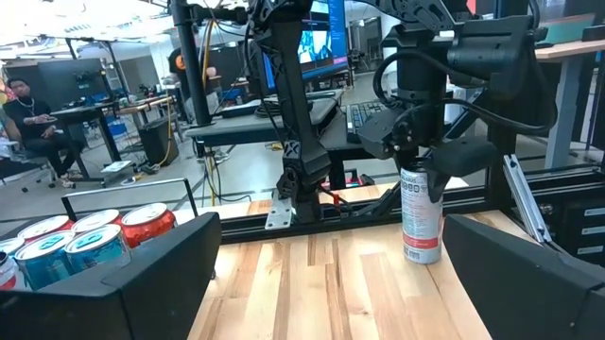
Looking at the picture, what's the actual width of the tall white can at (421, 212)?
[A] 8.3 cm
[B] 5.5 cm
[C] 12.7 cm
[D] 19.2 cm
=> B
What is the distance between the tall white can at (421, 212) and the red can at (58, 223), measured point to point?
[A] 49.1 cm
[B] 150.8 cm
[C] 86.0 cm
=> A
